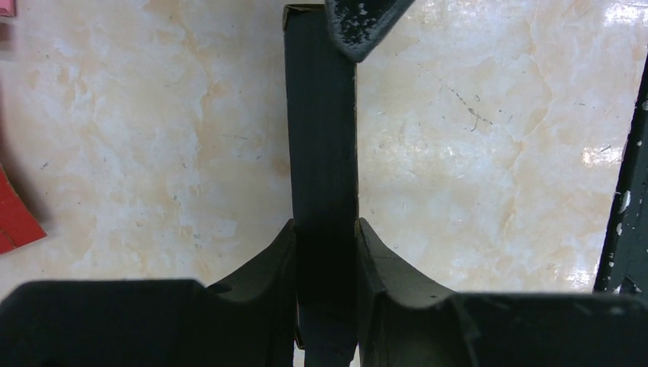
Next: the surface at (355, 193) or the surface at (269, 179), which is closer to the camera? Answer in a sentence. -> Of the two, the surface at (355, 193) and the surface at (269, 179), the one nearest the camera is the surface at (355, 193).
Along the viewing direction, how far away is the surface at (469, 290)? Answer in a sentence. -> The distance between the lens and the surface at (469, 290) is 22.0 cm.
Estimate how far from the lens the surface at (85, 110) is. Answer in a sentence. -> In this image, the depth of the surface at (85, 110) is roughly 20.0 cm.
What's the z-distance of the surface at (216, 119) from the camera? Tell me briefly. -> The camera depth at the surface at (216, 119) is 20.0 cm.
